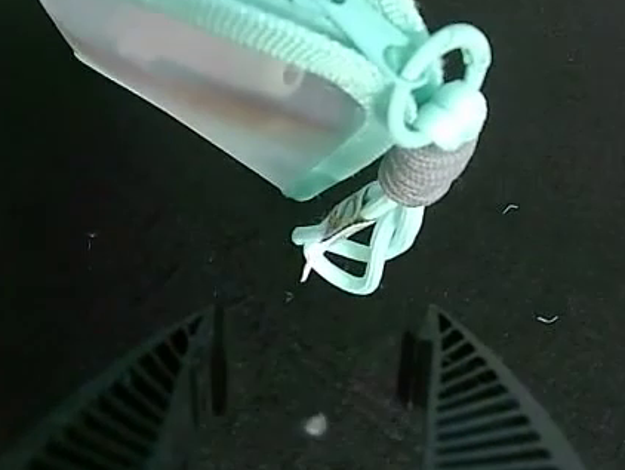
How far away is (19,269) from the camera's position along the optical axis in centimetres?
29.4

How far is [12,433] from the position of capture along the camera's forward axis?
288 mm

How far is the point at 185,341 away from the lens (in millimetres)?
125

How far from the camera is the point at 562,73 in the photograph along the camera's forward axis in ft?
1.19

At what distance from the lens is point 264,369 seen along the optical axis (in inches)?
12.27

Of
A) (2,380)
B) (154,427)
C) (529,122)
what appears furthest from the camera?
(529,122)

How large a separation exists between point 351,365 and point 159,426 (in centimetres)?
22.4

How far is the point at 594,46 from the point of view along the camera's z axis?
368 millimetres

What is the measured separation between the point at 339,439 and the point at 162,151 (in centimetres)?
15.9

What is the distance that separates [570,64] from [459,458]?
31.9 cm

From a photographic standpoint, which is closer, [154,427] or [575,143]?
[154,427]

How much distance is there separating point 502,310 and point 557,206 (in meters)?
0.06

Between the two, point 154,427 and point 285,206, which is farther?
point 285,206

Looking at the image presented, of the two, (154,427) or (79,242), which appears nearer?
(154,427)

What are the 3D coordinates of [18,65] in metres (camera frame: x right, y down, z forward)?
(-0.136, -0.078, 0.302)

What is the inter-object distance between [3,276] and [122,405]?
216mm

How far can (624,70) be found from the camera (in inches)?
14.59

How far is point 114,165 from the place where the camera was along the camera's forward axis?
306mm

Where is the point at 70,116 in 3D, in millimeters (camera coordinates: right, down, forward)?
(-113, -55, 305)

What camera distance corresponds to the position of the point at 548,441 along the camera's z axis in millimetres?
96

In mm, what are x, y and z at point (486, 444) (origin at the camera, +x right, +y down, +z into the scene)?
(24, 29, 96)

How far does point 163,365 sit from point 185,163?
0.21 m

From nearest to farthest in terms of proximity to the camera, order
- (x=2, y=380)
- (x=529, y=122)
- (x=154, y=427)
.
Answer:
(x=154, y=427)
(x=2, y=380)
(x=529, y=122)
